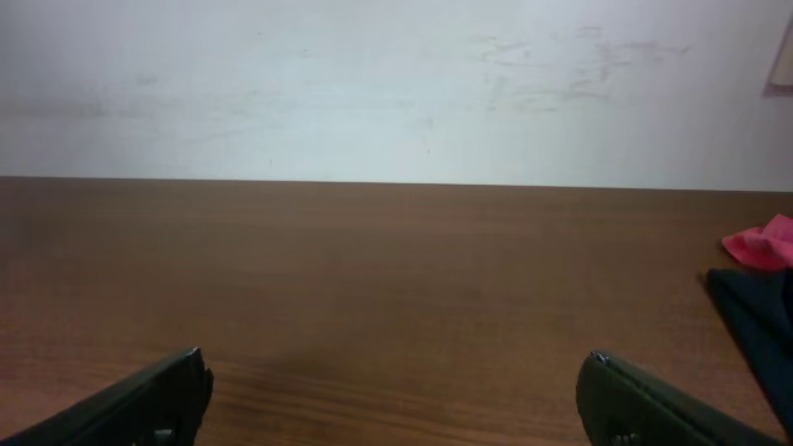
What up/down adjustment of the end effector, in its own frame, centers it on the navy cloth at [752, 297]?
down by 12.8 centimeters
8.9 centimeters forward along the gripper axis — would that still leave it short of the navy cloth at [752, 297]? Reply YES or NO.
YES
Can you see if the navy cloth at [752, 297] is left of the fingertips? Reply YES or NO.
NO
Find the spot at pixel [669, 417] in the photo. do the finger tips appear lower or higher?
higher
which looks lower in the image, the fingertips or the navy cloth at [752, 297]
the fingertips
